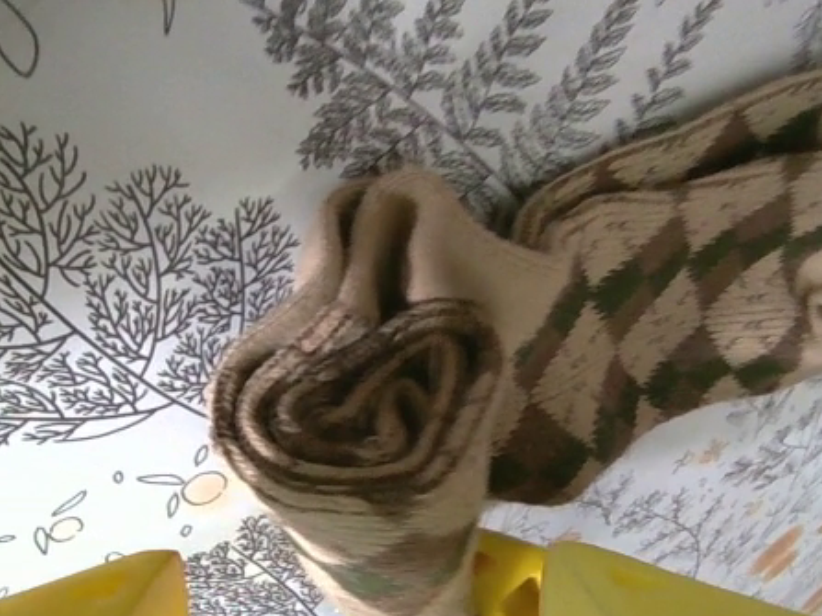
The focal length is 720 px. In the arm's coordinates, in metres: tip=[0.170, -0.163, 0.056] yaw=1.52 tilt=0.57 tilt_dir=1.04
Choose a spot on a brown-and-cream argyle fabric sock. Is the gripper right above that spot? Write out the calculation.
Brown-and-cream argyle fabric sock: at (445, 366)
Where the gripper would land: (321, 514)
Offset right in the picture ≈ 0.025 m
Offset up in the picture ≈ 0.011 m
Picture right, in the arm's axes = (cos(yaw), sin(yaw)) = (cos(1.52), sin(1.52)) = (0.051, 0.999)
Picture up, in the arm's axes = (-sin(yaw), cos(yaw)) = (-0.999, 0.051)
Move = offset right × picture right + offset up × picture up = 0.025 × (0.051, 0.999) + 0.011 × (-0.999, 0.051) = (-0.010, 0.026) m
Target = tip + move = (0.170, -0.163) + (-0.010, 0.026) = (0.160, -0.137) m
Length of the move = √((-0.010)² + 0.026²) = 0.028 m
Lined up (within 0.02 m)? 0.028 ≥ 0.02, so no
